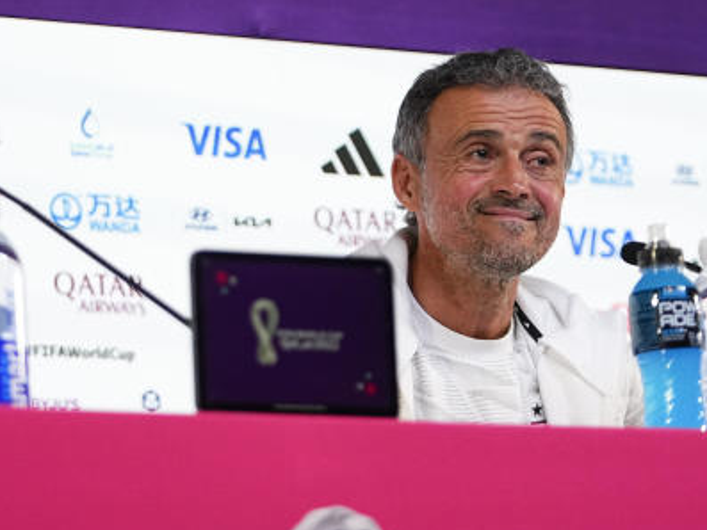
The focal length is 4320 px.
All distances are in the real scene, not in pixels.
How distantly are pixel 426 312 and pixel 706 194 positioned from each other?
277 centimetres

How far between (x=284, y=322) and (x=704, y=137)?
5463mm

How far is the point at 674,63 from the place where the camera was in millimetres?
8947

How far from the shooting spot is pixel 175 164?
8.15 meters

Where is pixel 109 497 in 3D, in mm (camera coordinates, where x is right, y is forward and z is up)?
(-182, 3221, -173)

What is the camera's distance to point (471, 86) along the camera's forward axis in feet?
20.5

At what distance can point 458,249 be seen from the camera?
20.0ft

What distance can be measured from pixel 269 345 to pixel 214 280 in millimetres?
70

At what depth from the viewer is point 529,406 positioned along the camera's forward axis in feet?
19.4

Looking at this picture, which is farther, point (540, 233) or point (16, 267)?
point (540, 233)

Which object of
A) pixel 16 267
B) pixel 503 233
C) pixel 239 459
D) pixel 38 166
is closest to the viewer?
pixel 239 459

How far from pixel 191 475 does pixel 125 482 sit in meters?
0.06

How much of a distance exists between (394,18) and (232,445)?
5.27 metres

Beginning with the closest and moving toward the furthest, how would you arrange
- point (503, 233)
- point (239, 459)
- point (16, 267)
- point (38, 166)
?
1. point (239, 459)
2. point (16, 267)
3. point (503, 233)
4. point (38, 166)

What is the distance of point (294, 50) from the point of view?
8390mm

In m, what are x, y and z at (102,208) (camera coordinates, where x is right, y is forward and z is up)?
(-0.47, 8.02, 0.10)

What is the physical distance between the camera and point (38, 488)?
3174mm

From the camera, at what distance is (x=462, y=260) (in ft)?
20.1

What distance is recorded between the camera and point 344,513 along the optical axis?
11.0 ft

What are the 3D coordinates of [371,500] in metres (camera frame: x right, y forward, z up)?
(0.01, 3.37, -0.18)

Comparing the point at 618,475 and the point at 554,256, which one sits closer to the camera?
the point at 618,475

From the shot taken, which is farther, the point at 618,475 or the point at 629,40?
the point at 629,40

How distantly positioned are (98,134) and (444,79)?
5.95 ft
